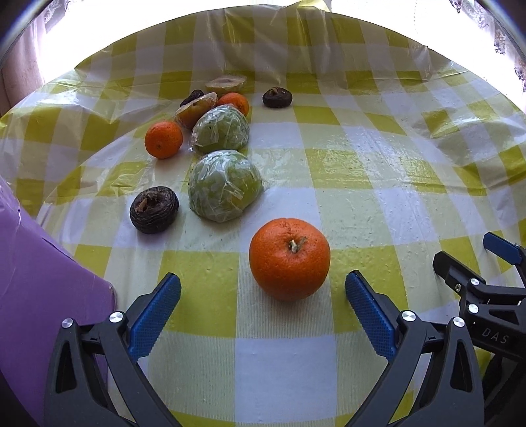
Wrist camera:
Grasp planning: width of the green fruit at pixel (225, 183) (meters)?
0.055 meters
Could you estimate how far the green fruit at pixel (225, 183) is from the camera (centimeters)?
13.1 centimeters
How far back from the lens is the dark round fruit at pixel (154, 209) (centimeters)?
13.1 centimeters
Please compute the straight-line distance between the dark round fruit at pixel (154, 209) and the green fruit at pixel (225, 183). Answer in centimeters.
5.7 centimeters
